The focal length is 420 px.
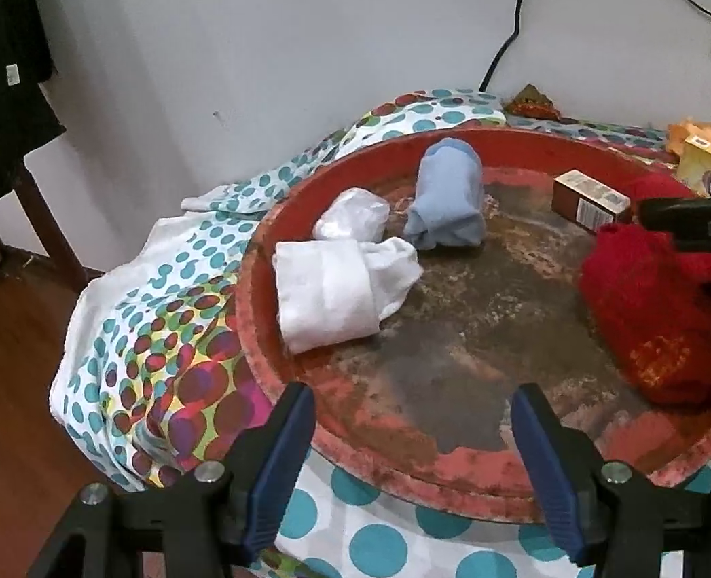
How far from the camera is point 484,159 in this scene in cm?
35.8

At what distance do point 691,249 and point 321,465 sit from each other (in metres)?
0.193

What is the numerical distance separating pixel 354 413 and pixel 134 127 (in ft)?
2.747

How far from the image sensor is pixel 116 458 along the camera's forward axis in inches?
14.62

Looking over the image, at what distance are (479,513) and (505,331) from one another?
4.87 inches

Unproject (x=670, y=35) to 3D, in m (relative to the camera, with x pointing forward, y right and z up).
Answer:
(0.315, 0.358, 0.301)

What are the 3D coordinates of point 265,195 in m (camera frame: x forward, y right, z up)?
(0.637, -0.143, 0.144)

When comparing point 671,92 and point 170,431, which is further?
point 671,92

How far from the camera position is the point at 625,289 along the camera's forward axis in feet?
0.593

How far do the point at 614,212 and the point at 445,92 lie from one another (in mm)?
299

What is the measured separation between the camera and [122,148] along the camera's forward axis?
0.821 metres

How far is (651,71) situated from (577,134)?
0.140m

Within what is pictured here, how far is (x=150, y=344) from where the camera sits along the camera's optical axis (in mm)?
410

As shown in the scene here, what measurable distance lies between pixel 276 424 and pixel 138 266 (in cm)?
58.8

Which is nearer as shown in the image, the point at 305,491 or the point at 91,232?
the point at 305,491

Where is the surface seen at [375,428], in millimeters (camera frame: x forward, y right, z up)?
(197, 8, -68)

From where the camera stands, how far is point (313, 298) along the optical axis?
0.212 metres

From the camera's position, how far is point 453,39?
0.443 m

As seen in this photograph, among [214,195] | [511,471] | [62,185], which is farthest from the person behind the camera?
[62,185]

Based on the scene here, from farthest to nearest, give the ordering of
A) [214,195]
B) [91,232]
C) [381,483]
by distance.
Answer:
[91,232] > [214,195] > [381,483]

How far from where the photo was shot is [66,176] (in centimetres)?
100.7

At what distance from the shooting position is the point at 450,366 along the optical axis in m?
0.216

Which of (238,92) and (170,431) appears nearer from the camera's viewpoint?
(170,431)
